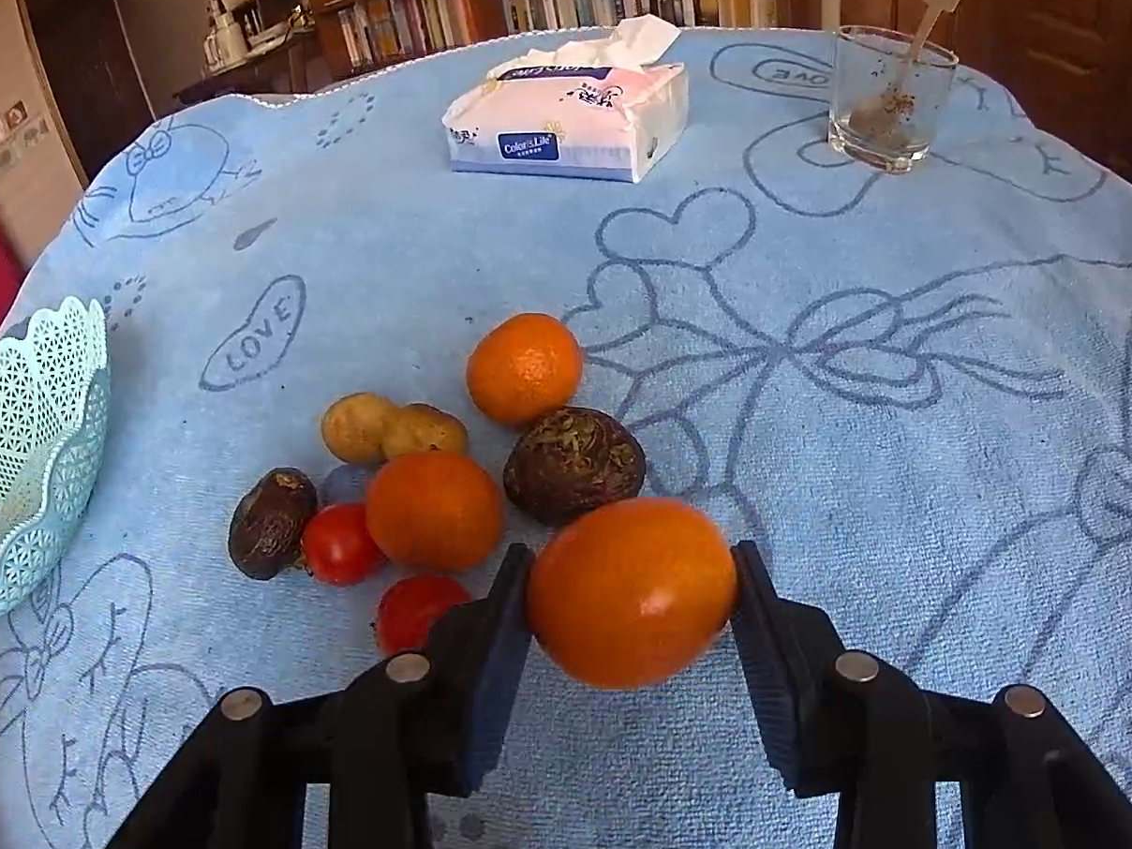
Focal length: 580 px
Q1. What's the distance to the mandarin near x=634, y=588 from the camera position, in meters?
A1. 0.097 meters

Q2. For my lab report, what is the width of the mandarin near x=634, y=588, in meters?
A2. 0.040 meters

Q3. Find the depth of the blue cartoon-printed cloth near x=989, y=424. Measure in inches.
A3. 7.0 inches

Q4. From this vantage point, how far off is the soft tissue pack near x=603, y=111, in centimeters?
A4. 27.1 centimeters

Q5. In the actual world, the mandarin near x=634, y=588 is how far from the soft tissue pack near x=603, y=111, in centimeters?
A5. 25.5 centimeters

